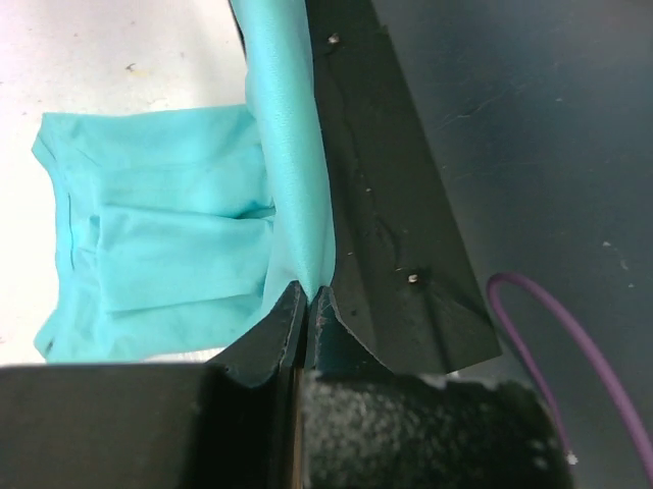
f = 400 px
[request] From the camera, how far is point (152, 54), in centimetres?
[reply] 37 cm
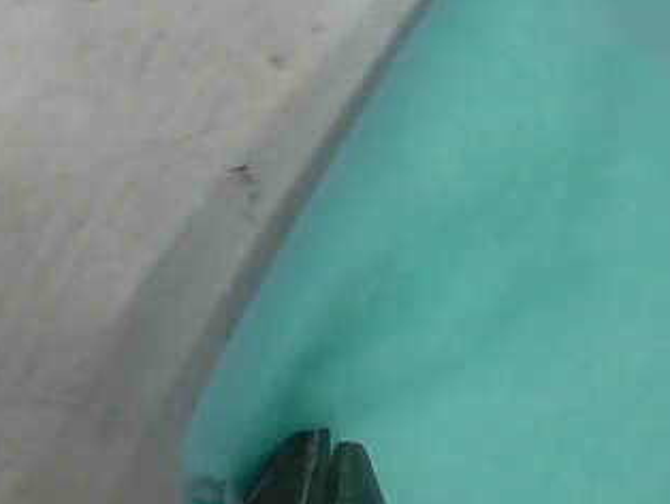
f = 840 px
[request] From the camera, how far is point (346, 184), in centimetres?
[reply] 17 cm
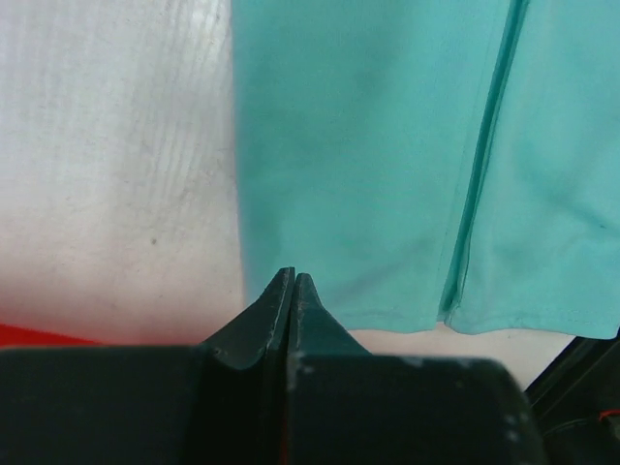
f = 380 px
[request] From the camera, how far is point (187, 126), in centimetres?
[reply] 16 cm
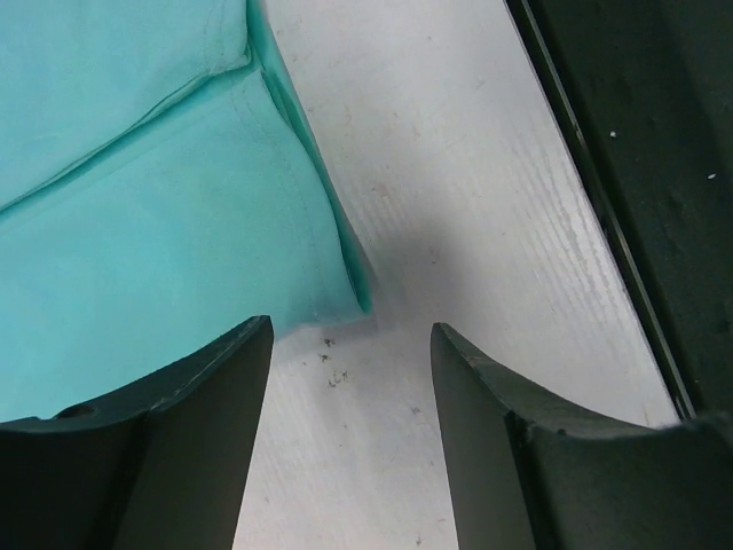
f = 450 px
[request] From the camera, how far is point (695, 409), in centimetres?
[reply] 16 cm
